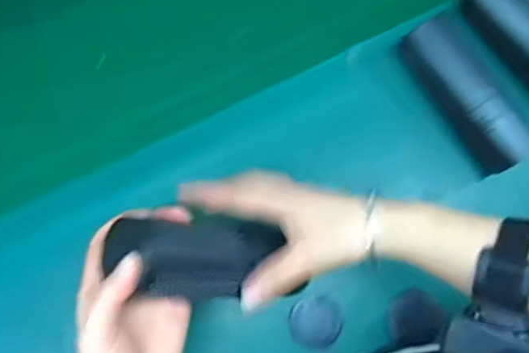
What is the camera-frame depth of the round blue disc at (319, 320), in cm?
53.3
